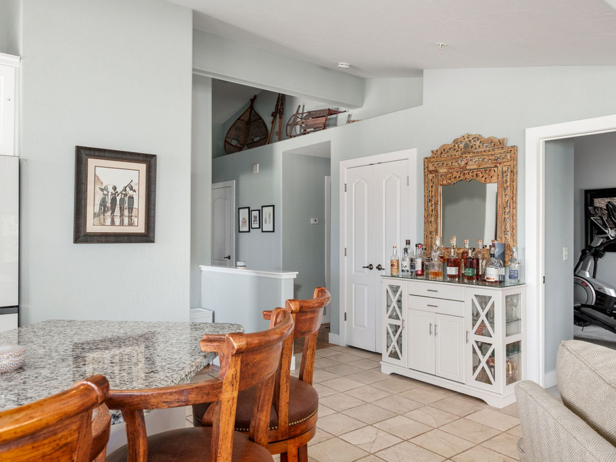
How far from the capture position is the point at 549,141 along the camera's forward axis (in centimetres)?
385

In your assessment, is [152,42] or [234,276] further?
[234,276]

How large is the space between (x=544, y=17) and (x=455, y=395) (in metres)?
2.79

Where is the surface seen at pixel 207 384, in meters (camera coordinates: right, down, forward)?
(-0.21, 0.32, 0.96)

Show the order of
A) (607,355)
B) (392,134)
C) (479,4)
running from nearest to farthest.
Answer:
1. (607,355)
2. (479,4)
3. (392,134)

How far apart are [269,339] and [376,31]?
3069mm

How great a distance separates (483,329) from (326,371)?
1.53 metres

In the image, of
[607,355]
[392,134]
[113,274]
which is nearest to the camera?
[607,355]

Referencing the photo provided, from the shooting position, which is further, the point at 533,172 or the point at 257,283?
the point at 257,283

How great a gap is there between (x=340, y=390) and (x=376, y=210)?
2.00 metres

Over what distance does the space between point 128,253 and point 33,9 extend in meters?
1.69

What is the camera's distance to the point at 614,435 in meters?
1.04

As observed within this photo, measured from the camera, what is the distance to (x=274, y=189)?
644 centimetres

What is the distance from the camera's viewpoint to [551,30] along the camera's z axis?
9.25 feet

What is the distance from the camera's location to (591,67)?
343cm

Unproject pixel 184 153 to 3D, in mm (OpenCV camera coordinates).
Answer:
(-972, -605, 3646)

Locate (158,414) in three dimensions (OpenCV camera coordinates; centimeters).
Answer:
(-53, 66, 165)

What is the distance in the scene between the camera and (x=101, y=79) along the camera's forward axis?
3.23 m

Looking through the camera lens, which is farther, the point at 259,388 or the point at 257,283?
the point at 257,283

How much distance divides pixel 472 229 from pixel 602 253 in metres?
3.40

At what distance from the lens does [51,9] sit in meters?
3.02

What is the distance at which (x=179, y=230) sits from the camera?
11.9 feet

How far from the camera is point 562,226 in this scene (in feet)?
13.4
